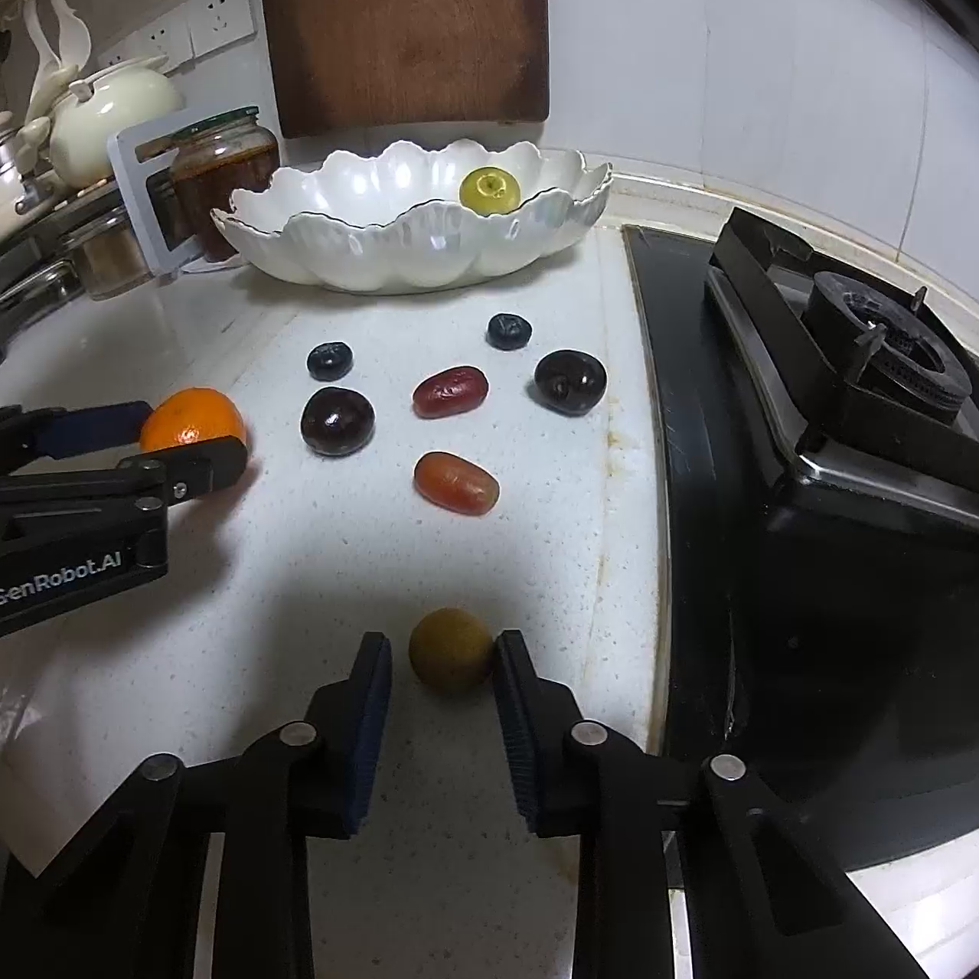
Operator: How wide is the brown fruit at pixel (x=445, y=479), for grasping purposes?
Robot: ~0.017 meters
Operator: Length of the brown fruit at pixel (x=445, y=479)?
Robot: ~0.030 meters
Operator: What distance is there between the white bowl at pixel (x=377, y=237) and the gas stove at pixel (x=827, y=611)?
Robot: ~0.246 meters
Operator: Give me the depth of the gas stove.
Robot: ~0.118 meters
